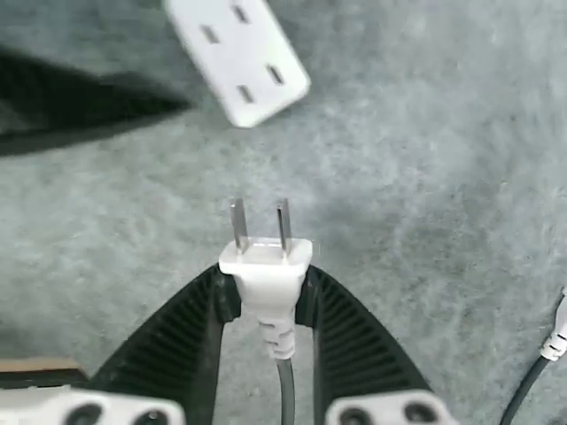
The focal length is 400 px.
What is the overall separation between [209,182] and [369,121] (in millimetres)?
75

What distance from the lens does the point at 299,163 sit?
0.176 meters

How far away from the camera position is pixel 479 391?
0.230 meters

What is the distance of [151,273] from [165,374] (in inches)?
4.27

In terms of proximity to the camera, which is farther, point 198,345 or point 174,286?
point 174,286

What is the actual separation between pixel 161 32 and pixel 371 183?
108mm

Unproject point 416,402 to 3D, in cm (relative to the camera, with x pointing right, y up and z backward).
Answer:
(2.6, -3.7, -7.6)

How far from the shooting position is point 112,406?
7.4 centimetres

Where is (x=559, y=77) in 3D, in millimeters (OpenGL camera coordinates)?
(123, 57, -176)

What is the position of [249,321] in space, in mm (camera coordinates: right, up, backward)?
(-15, -56, -200)

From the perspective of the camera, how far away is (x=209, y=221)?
182 mm

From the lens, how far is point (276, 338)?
0.135 m

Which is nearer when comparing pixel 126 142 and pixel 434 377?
pixel 126 142

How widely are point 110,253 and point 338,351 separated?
0.128 metres

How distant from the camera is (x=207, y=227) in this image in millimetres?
182

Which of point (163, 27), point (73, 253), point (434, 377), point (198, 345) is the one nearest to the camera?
point (198, 345)

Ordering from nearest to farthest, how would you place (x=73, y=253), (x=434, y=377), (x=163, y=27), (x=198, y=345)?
1. (x=198, y=345)
2. (x=163, y=27)
3. (x=73, y=253)
4. (x=434, y=377)

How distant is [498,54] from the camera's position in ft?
0.559

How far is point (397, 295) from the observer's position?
7.98 inches

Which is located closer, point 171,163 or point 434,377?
point 171,163

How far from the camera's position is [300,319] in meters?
0.122

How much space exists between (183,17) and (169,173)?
6.4 cm

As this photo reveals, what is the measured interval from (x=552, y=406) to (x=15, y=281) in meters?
0.305
